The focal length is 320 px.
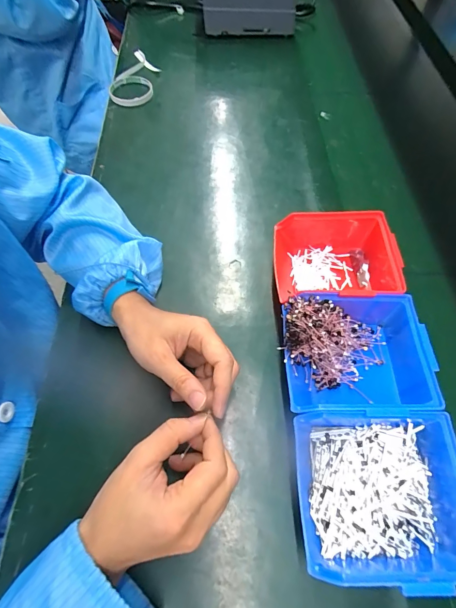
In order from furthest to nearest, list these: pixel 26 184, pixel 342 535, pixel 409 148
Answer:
1. pixel 409 148
2. pixel 26 184
3. pixel 342 535

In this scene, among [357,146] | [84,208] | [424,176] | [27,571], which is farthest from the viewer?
[424,176]

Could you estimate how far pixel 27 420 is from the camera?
0.36 m

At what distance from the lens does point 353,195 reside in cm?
50.6

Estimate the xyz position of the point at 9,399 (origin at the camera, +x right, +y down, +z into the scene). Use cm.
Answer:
(-23.1, 10.1, 34.2)

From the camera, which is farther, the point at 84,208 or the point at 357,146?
the point at 357,146

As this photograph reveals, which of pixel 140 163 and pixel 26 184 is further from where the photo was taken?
pixel 140 163

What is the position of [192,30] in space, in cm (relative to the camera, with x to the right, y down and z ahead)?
(-8.3, -64.4, 76.3)

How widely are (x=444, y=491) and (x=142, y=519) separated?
0.888ft

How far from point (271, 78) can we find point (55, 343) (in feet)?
2.15

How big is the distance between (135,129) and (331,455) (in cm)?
60.2

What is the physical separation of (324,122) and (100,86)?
62.5 centimetres

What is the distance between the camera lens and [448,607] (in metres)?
0.28

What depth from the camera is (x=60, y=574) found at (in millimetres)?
226

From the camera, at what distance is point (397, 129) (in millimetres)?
803

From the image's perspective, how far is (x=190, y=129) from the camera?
0.58 meters

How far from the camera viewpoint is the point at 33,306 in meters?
0.39

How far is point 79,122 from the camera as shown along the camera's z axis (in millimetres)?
876

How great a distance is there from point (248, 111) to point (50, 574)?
26.98 inches

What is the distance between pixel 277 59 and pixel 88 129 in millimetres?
514

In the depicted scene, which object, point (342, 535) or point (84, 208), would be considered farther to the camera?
point (84, 208)

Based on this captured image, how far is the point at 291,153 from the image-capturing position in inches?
21.60

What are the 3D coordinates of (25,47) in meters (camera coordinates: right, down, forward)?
(-0.473, -0.600, 0.755)
